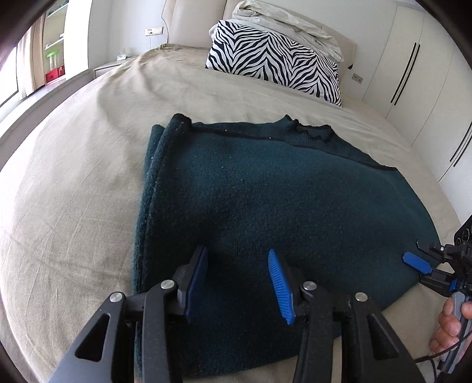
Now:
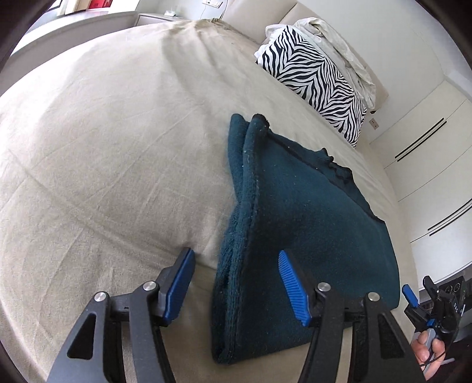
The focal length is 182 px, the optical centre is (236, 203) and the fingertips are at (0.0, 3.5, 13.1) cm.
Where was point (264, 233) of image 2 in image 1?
[165, 238]
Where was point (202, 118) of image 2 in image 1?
[124, 145]
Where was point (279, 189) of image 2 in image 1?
[194, 182]
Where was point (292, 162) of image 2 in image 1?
[229, 144]
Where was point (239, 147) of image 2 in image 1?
[153, 155]
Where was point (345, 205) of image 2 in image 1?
[323, 166]
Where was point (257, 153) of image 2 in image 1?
[169, 154]
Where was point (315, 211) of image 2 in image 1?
[253, 189]
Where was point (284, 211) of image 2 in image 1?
[199, 205]
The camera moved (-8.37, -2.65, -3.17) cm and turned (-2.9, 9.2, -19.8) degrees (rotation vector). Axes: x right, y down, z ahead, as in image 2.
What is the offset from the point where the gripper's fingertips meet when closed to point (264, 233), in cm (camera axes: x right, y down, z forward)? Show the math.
In image 1: (165, 238)
Lens distortion: small
With the camera's turn undone = (165, 238) rotated by (2.9, -9.2, 19.8) degrees = (123, 198)
Disparity in x = 123 - 264 = -141 px
Pixels from centre = 123 - 236 = -113 px
Depth = (focal length × move right - pixels from centre × move ahead) / disparity = (182 × (-8.37) - (-113) × (-3.17)) / (-141) = (-1523.34 - 358.21) / (-141) = -1881.55 / (-141) = 13.3 cm
Right of the camera = (x - centre x) × depth / focal length = (264 - 236) × 13.3 / 182 = 2.0 cm
Down from the camera = (y - centre y) × depth / focal length = (233 - 203) × 13.3 / 182 = 2.2 cm
Offset = (right, down, depth) - fingertips = (2.0, 2.2, 13.3) - (0.0, 3.5, 13.1) = (2.0, -1.3, 0.2) cm
If I closed now, would that point be between the fingertips? maybe
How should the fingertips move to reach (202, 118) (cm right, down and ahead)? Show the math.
In image 1: (124, 145)
Lens distortion: too large to triangulate
Depth by eye ≈ 17.8 cm
Right of the camera ≈ -3.7 cm
Down from the camera ≈ -9.2 cm
Offset = (right, down, depth) - fingertips = (-3.7, -9.2, 17.8) - (0.0, 3.5, 13.1) = (-3.7, -12.7, 4.7) cm
If I closed now, would that point be between the fingertips? no
